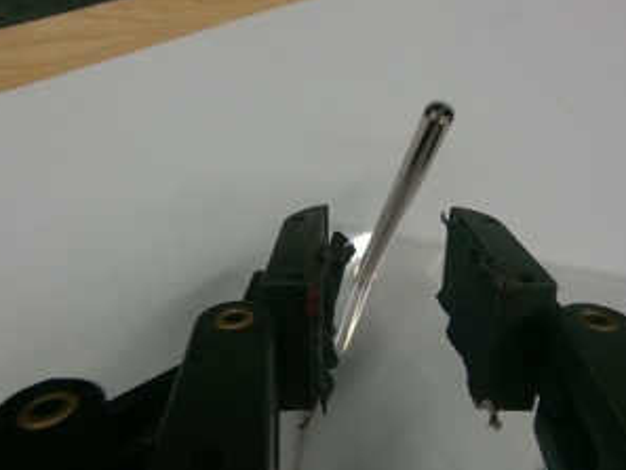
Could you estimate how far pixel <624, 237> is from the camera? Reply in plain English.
Looking through the camera, pixel <624, 237> is about 16.6 cm away.
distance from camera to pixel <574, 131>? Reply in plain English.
From where the picture was taken, pixel <574, 131> is about 19.7 cm away.
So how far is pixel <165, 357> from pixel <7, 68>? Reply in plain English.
Measured in 3D, the distance from pixel <165, 357> to pixel <7, 68> is 15.8 cm.
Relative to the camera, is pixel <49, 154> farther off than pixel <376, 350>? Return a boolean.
True
